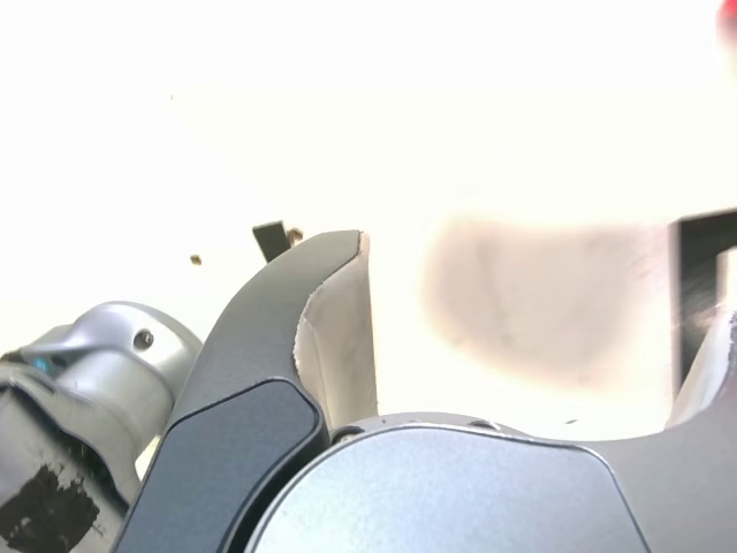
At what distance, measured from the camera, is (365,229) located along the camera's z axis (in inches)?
8.67

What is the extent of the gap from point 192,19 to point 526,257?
0.596 feet

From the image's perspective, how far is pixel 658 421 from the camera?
0.237 metres

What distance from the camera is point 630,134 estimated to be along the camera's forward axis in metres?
0.177

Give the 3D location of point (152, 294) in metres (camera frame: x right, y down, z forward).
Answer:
(-0.128, 0.010, 0.270)

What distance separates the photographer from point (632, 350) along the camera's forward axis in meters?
0.221

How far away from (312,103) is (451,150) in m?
0.065

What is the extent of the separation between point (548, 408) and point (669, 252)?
0.341 feet

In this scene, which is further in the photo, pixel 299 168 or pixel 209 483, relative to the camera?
pixel 299 168

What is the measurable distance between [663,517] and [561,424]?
0.733ft

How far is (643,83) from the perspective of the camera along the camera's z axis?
168 mm

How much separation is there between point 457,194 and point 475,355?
0.090 metres

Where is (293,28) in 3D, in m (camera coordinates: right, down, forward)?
(-0.030, -0.103, 0.185)

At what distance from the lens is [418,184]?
205mm

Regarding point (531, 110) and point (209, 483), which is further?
point (531, 110)

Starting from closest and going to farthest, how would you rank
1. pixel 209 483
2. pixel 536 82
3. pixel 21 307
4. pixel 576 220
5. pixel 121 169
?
pixel 209 483, pixel 536 82, pixel 576 220, pixel 121 169, pixel 21 307

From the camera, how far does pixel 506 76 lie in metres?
0.177

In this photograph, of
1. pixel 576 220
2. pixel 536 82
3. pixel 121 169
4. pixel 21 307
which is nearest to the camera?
pixel 536 82

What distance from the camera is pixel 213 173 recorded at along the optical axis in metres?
0.223

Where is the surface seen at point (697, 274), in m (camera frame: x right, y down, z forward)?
(0.147, -0.001, 0.197)

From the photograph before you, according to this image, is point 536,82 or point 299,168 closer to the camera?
point 536,82

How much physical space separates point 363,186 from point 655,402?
0.188 m

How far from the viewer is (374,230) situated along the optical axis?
220 mm
